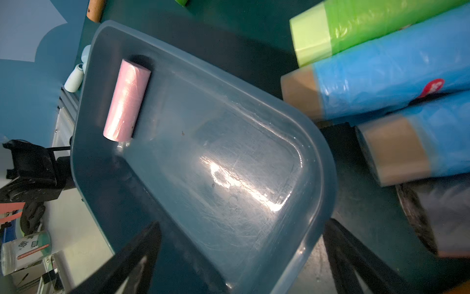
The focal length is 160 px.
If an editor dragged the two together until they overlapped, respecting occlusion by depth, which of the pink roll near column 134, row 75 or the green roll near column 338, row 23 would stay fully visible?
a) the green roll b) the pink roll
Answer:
a) the green roll
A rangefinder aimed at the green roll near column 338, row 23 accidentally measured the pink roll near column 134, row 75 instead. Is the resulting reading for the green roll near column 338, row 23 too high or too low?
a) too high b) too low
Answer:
a) too high
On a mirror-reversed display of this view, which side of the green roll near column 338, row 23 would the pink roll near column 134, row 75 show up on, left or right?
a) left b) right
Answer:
b) right
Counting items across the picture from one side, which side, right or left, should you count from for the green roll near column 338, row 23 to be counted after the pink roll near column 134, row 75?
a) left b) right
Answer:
a) left
